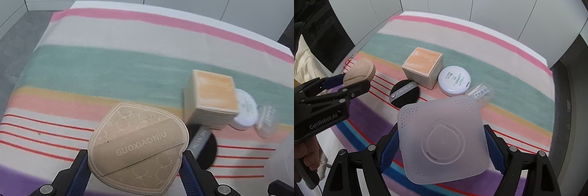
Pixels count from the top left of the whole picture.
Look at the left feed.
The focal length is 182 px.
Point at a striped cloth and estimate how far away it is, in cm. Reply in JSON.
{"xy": [106, 62], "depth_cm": 24.4}
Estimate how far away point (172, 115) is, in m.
0.128
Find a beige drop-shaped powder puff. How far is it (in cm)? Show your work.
Pixel: (138, 147)
Endpoints: (93, 133), (180, 163)
Apparent size = √((180 − 93)² + (163 − 133)²) = 92 px
Real size ≈ 6.1 cm
Distance = focal length × real size / apparent size = 182 × 6.1 / 92 = 12.1 cm
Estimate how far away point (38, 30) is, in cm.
96.5
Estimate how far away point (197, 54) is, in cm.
26.7
